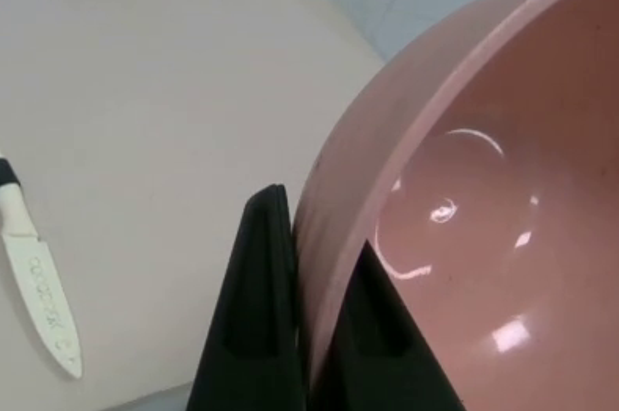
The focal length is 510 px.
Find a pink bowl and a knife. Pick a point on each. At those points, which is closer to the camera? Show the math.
Pink bowl: pixel (539, 165), depth ≈ 15.9 cm
Knife: pixel (33, 269), depth ≈ 34.6 cm
Depths: 15.9 < 34.6
Closer: pink bowl
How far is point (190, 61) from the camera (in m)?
0.625
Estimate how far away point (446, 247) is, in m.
0.163
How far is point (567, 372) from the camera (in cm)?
16.1
